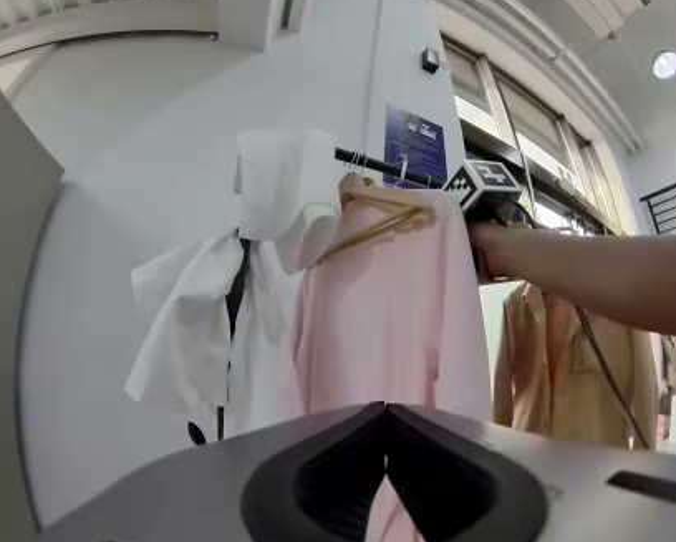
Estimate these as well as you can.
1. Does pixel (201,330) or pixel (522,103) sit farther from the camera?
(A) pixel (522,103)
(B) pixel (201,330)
(A) pixel (522,103)
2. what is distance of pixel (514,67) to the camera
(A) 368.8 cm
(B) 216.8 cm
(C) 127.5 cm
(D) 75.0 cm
(B) 216.8 cm
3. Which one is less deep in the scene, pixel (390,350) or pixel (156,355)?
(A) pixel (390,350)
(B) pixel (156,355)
(B) pixel (156,355)
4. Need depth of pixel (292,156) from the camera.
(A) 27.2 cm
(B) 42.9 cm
(B) 42.9 cm
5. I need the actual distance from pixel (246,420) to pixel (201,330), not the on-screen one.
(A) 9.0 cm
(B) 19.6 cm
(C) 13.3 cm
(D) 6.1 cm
(C) 13.3 cm
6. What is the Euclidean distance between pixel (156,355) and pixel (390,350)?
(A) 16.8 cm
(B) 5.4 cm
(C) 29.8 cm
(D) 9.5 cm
(C) 29.8 cm
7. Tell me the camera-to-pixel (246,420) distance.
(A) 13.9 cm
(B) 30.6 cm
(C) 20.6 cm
(B) 30.6 cm
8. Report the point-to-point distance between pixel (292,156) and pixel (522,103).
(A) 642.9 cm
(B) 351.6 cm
(B) 351.6 cm
